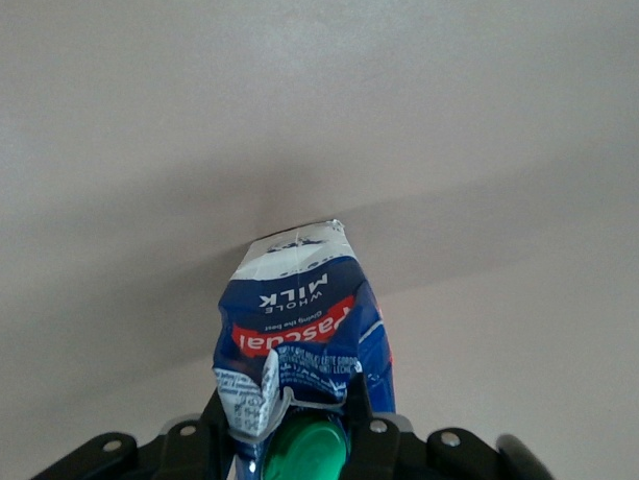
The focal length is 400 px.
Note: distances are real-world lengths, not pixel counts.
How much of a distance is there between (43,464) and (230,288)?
31.9 cm

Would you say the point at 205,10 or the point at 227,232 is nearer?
the point at 205,10

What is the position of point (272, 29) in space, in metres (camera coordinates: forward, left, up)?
(0.269, 0.031, 0.140)

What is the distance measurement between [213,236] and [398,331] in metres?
0.177

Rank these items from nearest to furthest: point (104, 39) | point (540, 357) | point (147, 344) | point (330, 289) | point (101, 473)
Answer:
point (101, 473), point (330, 289), point (104, 39), point (147, 344), point (540, 357)

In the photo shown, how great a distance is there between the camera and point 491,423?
0.397 metres

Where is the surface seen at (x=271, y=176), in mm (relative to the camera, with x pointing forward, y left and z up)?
(300, 36, 47)

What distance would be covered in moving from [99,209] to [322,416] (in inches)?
9.31

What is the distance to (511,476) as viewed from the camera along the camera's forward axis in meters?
0.091

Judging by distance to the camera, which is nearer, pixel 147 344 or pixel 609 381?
pixel 147 344

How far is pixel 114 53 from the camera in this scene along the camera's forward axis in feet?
0.869

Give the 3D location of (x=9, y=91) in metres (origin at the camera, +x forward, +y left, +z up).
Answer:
(0.266, 0.205, 0.098)

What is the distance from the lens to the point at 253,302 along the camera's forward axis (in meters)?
0.190

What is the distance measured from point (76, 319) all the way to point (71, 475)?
10.42 inches

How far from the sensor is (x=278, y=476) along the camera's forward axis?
140 millimetres

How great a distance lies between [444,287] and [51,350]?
33.1cm

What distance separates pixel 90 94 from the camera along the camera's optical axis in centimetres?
27.1

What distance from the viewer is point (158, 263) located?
313 mm

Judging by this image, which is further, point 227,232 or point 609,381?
point 609,381

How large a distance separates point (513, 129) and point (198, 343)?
304mm

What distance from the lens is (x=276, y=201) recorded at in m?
0.306

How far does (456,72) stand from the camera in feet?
0.947

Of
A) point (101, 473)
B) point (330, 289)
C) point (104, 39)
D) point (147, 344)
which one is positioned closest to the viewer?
point (101, 473)
